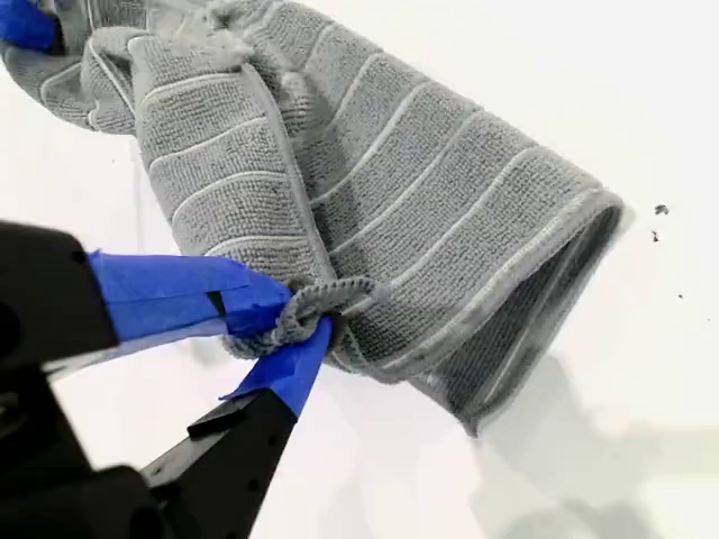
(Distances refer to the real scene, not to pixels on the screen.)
What is the distance between the spot at pixel (560, 429) and the spot at pixel (592, 57), measured point to point? 13.4 centimeters
please estimate depth for the spot at pixel (545, 28) 18.2 centimeters
Kindly provide the distance between the spot at pixel (309, 475) and the spot at pixel (148, 211). 20.6 centimeters
The spot at pixel (309, 475) is how far from the camera? 27.2 centimeters
What distance is there between the spot at pixel (312, 476) and the spot at pixel (545, 28)? 23.4 centimeters
Given the spot at pixel (312, 476) and the spot at pixel (560, 429), return the one farther from the camera. the spot at pixel (312, 476)
